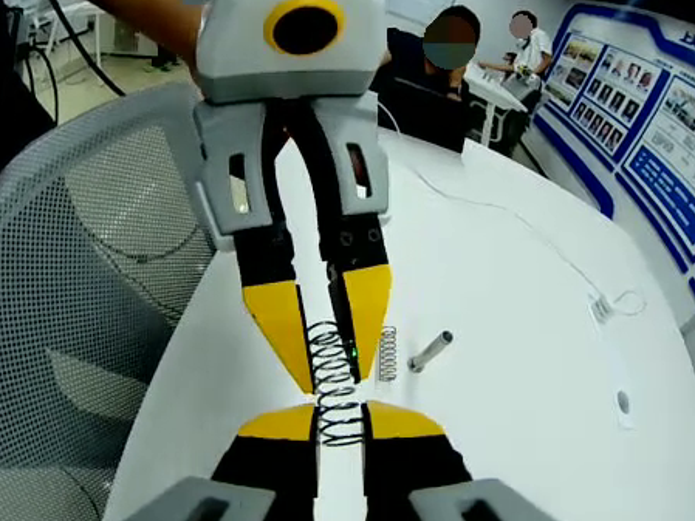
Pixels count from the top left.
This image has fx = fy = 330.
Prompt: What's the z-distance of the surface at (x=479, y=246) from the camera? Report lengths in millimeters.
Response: Maybe 454 mm.

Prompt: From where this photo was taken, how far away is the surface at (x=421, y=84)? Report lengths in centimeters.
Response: Roughly 99.0 cm.

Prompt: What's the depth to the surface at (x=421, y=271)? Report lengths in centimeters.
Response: About 37.8 cm.

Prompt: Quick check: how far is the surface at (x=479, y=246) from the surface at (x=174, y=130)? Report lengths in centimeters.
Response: Best guess: 41.9 cm.

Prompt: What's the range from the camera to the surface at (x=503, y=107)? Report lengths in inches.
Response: 71.9 in.

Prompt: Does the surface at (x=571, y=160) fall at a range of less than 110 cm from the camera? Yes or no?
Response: No

